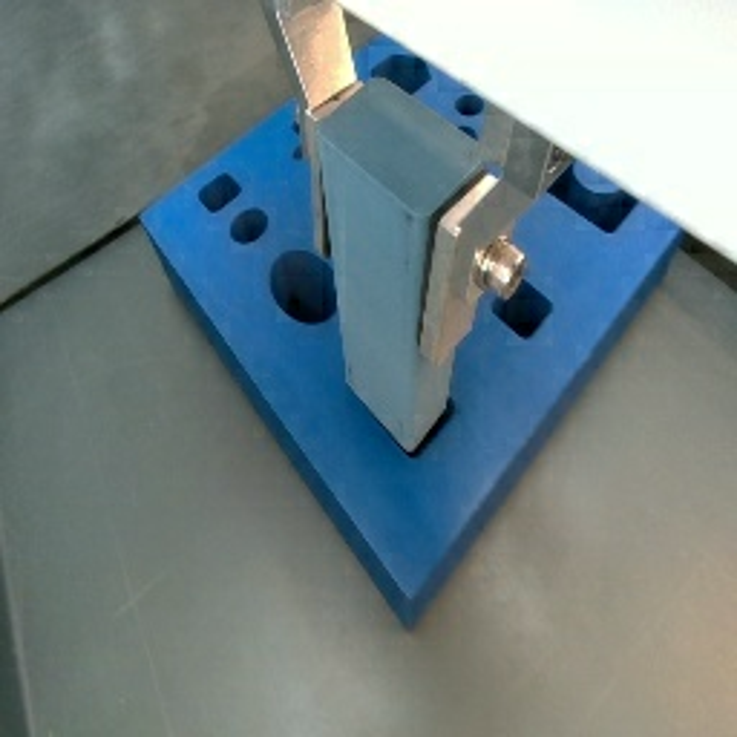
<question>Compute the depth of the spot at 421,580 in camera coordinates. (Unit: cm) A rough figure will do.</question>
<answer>About 17 cm.</answer>
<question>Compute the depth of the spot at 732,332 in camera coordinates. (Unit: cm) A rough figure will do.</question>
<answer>About 26 cm.</answer>
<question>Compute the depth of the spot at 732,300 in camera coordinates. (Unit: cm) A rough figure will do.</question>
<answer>About 27 cm.</answer>
